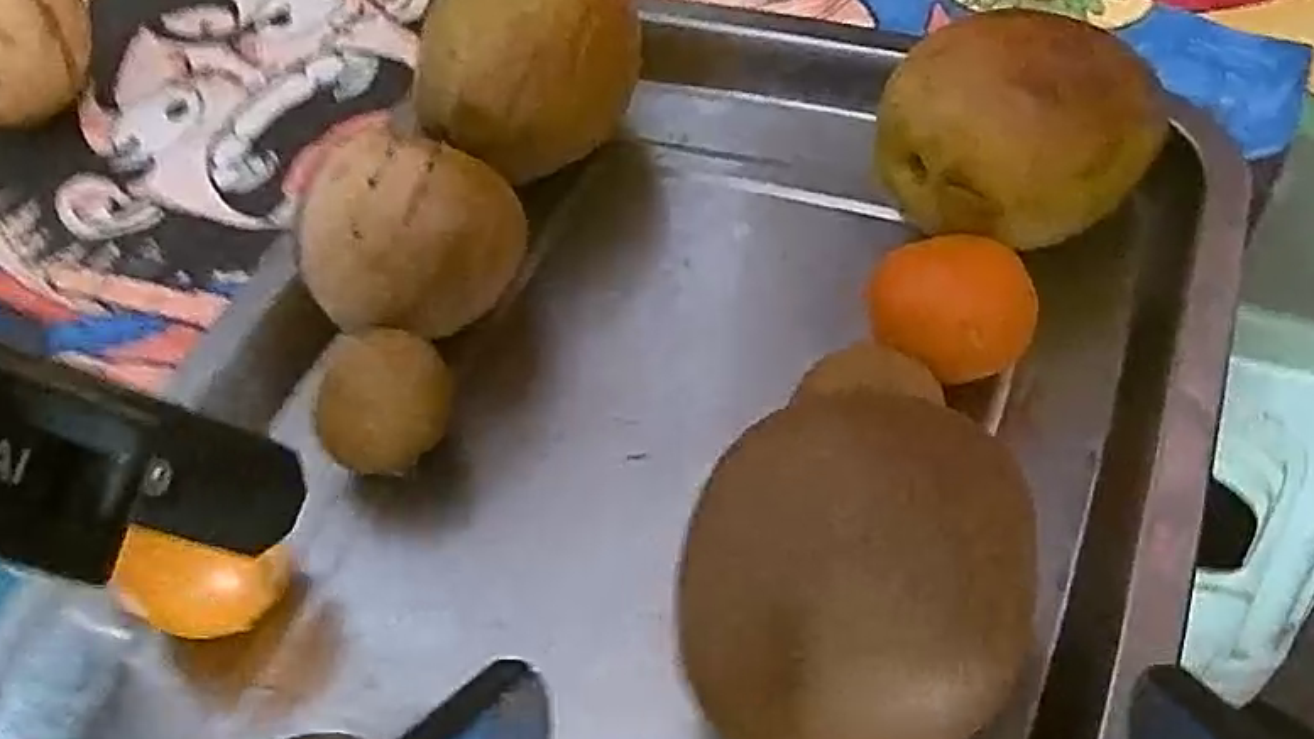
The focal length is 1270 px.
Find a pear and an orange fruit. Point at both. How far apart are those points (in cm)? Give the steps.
Pear: pixel (1020, 127), depth ≈ 24.5 cm
Orange fruit: pixel (205, 585), depth ≈ 20.2 cm
Offset in the image plane ≈ 17.1 cm
Depth offset = 24.5 - 20.2 = 4.3 cm
Straight-line distance = √(offset in the image plane² + depth offset²) = √(17.1² + 4.3²) = 17.6 cm
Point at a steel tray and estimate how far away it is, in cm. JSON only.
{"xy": [653, 301], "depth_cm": 27.4}
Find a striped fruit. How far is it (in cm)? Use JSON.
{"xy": [12, 36], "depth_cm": 28.5}
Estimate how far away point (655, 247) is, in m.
0.284
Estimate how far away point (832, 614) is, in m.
0.180
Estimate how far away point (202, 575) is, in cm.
20.2
